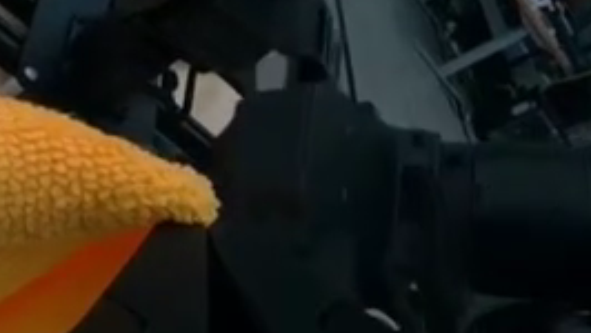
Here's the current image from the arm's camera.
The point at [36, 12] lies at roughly forty-eight centimetres from the camera.
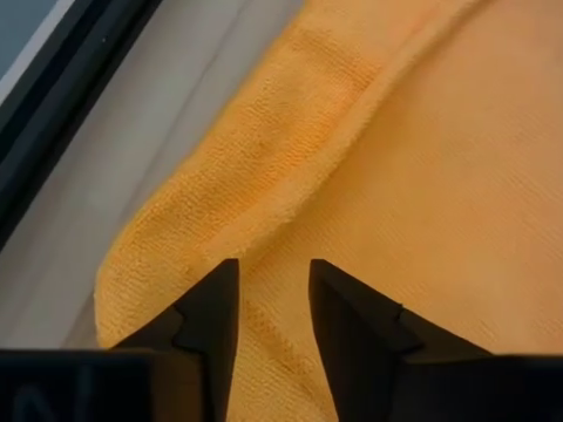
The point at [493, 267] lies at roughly sixteen centimetres from the camera.
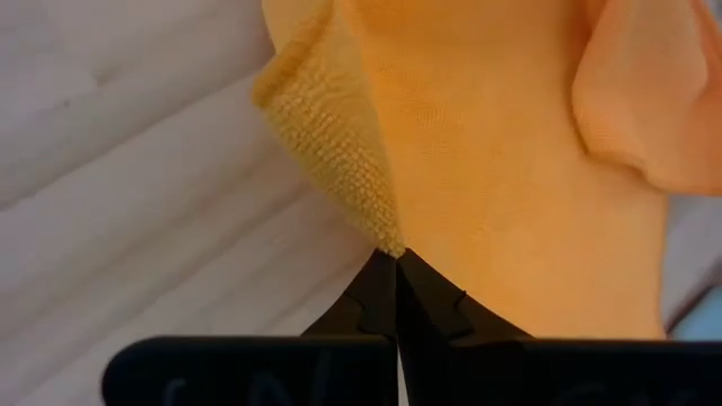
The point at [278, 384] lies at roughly three centimetres from the camera.
